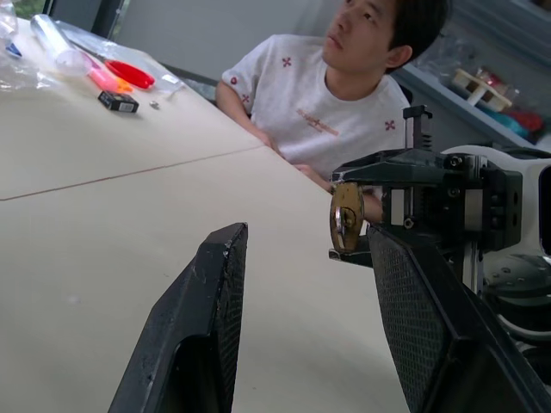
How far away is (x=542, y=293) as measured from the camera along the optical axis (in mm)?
242

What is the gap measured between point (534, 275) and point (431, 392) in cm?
23.1

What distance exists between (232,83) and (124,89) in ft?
1.488

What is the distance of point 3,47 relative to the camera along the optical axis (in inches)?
15.21

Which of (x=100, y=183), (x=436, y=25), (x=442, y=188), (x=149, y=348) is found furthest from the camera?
(x=436, y=25)

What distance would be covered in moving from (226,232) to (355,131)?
77.1cm

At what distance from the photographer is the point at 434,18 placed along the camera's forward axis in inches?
27.05

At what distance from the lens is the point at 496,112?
1.326 m

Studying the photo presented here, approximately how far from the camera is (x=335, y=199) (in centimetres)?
12.4

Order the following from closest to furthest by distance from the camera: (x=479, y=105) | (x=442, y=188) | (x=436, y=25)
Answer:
(x=442, y=188), (x=436, y=25), (x=479, y=105)

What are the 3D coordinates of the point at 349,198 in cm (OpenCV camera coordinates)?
(2.7, -0.4, 12.3)

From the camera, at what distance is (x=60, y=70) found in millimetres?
432

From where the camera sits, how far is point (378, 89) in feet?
2.606

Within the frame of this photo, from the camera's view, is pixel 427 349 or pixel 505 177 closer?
pixel 427 349

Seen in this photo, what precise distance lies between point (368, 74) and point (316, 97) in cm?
12.9

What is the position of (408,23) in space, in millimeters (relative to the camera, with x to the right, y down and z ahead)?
(274, -383, 689)

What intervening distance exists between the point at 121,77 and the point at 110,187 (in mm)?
312

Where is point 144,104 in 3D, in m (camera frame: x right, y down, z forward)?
(-0.202, -0.161, 0.519)

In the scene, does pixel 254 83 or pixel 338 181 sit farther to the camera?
pixel 254 83

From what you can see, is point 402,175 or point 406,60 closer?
point 402,175

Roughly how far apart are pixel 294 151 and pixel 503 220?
0.728 meters

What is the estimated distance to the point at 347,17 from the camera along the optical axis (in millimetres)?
711

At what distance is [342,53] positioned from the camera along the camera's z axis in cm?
73.9
